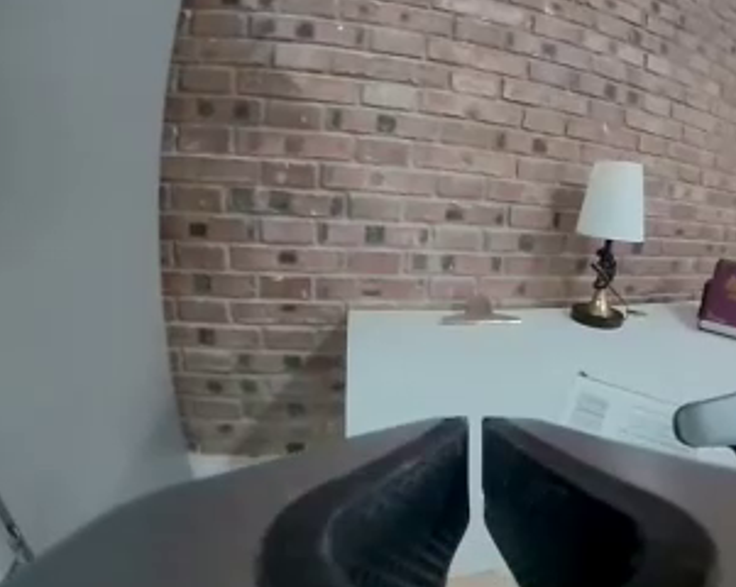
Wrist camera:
[INFO] viewer distance to the spot at pixel [275, 284]: 80.0 cm
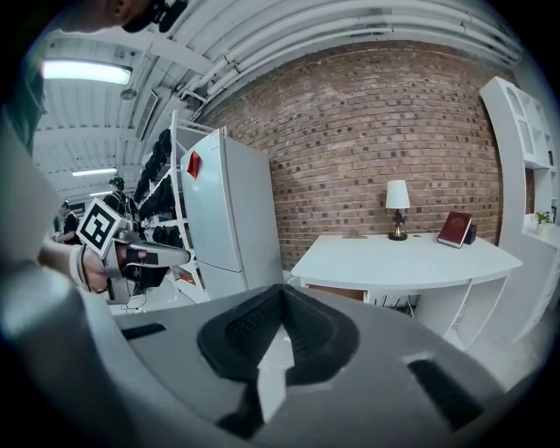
[INFO] viewer distance to the spot at pixel [327, 242]: 88.2 cm
